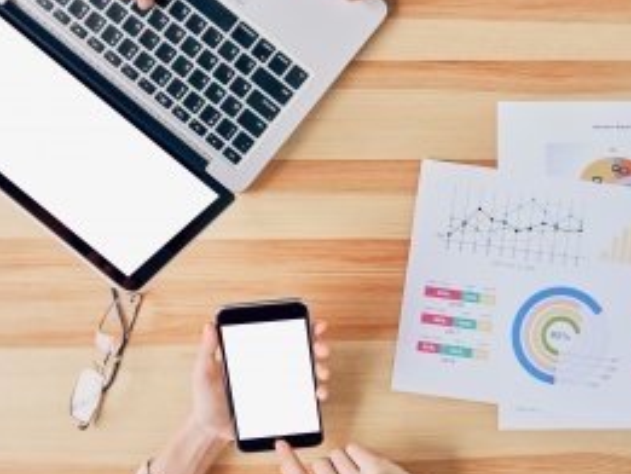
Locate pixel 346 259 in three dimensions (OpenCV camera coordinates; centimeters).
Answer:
(3, 2, 99)

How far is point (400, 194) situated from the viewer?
99 cm

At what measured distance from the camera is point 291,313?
94 centimetres

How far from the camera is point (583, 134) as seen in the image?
3.22ft

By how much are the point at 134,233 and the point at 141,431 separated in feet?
0.61

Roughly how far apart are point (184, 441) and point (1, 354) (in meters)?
0.18

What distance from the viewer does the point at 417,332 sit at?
100 centimetres

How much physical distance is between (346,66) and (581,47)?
21cm

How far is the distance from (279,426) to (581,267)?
30 centimetres

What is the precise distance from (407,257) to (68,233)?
295 mm

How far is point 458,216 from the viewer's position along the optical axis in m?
0.99

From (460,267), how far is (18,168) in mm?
391

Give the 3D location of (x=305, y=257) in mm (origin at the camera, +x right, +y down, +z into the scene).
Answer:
(-8, 18, 993)

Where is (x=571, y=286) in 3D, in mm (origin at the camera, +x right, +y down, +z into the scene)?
(228, 44, 992)

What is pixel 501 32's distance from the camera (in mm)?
974

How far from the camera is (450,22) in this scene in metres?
0.97

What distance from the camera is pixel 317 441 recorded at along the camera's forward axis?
0.98m

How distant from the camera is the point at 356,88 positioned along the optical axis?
3.21 ft
